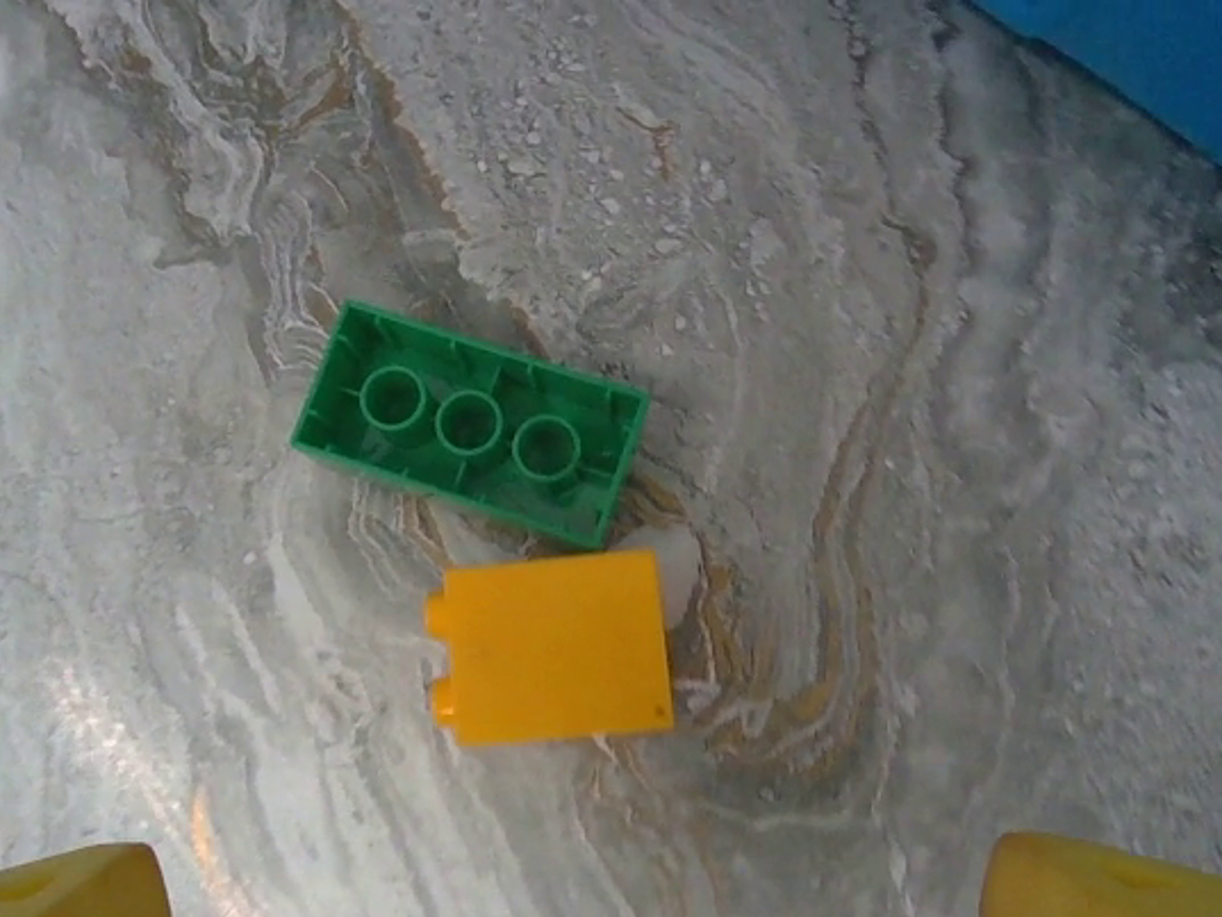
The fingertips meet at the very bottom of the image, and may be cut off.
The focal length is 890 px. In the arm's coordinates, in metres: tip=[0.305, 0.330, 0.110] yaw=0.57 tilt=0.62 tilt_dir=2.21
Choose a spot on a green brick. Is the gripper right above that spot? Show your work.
Green brick: at (469, 424)
Spot straight below the gripper: (597, 795)
Error right in the image ~ -0.024 m
Error up in the image ~ 0.076 m
Image right, in the arm's axes = (cos(yaw), sin(yaw)) = (cos(0.57), sin(0.57)) = (0.842, 0.540)
Image up, in the arm's axes = (-sin(yaw), cos(yaw)) = (-0.540, 0.842)
Move = error right * image right + error up * image up = -0.024 * (0.842, 0.540) + 0.076 * (-0.540, 0.842) = (-0.061, 0.051) m
New position = tip + move = (0.305, 0.330) + (-0.061, 0.051) = (0.244, 0.381) m
Length of the move = sqrt((-0.061)**2 + 0.051**2) = 0.080 m
Lined up (within 0.02 m)? 0.080 >= 0.02, so no
